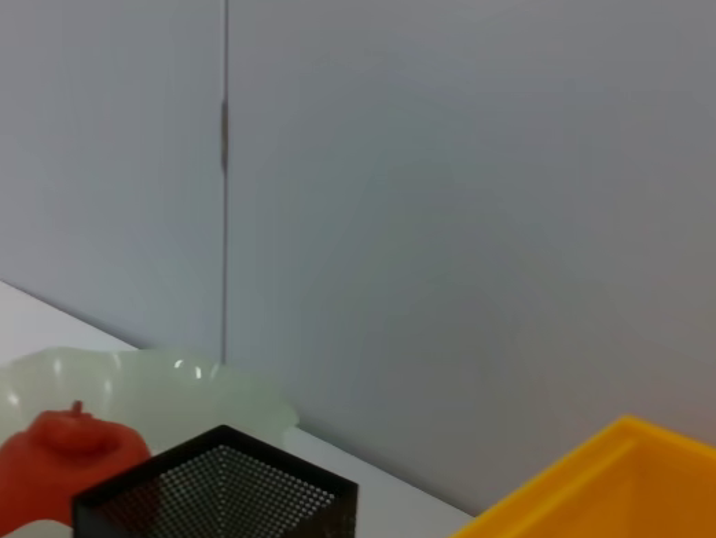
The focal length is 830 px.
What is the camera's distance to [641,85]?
1.275 ft

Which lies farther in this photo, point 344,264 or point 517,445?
point 344,264

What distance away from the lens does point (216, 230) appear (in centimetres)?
61.6

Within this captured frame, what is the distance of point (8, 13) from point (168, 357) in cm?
38.6

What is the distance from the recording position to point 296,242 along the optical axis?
56.2 cm

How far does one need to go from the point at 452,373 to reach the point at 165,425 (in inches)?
7.16

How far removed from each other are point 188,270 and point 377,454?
21.2 centimetres

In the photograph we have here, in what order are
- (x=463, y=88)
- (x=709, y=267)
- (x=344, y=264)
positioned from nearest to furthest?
(x=709, y=267) < (x=463, y=88) < (x=344, y=264)

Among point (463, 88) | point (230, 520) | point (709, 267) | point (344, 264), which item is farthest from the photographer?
point (344, 264)

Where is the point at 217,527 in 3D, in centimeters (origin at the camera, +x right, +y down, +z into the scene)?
(-5.7, 10.5, 33.9)

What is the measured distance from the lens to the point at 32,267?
802 millimetres

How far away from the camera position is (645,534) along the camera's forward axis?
1.099 ft

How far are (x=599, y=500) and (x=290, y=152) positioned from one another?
1.051ft

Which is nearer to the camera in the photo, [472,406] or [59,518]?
[59,518]

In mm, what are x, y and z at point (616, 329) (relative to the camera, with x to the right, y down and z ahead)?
(131, 31, 418)

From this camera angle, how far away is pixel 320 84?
0.520 meters

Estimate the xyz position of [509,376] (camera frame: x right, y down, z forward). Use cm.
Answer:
(8.6, 6.1, 46.6)

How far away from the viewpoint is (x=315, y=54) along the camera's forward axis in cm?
52.0

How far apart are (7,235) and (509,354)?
0.558 meters

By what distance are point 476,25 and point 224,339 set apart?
12.23 inches

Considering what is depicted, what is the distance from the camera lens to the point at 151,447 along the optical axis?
0.518 meters

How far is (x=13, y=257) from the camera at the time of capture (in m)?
0.823

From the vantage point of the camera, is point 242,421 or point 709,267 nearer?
point 709,267
